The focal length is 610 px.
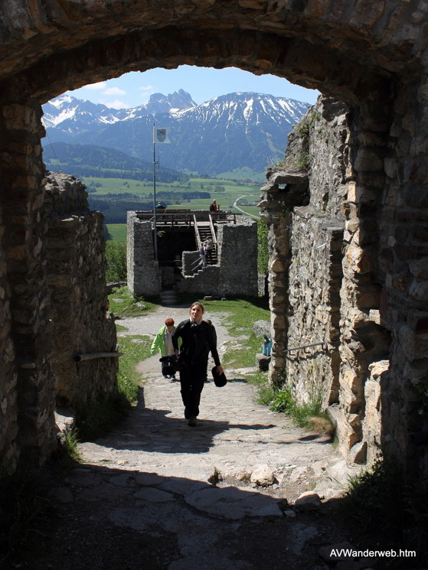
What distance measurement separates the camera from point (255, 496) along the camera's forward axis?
4758 mm

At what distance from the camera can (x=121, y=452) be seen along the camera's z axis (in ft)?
19.8

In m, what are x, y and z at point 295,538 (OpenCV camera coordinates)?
(0.55, 1.71, 4.08)

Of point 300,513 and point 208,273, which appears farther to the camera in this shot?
point 208,273

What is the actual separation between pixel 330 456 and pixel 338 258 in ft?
7.48

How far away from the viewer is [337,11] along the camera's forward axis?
141 inches

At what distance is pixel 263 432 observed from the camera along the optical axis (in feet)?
23.9

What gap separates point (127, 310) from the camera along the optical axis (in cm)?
2348

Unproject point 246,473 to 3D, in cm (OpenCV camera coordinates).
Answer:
(28, 162, 521)

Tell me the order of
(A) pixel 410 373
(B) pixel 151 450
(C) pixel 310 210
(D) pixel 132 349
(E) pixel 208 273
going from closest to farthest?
(A) pixel 410 373 → (B) pixel 151 450 → (C) pixel 310 210 → (D) pixel 132 349 → (E) pixel 208 273

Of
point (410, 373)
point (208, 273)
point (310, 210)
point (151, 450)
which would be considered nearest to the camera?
point (410, 373)

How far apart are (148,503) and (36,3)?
3467 millimetres

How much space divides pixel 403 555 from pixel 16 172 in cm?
369

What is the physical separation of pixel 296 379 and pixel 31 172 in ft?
18.0

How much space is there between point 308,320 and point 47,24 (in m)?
5.57

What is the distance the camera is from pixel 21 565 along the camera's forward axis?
362cm

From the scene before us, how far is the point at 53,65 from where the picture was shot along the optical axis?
4270 millimetres

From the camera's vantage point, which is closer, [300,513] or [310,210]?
[300,513]

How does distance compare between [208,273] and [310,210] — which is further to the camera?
[208,273]

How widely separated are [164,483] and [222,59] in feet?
11.0

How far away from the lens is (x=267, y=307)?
2486 centimetres

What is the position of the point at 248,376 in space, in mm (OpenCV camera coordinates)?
(693, 1847, 12188)

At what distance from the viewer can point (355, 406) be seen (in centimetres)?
532
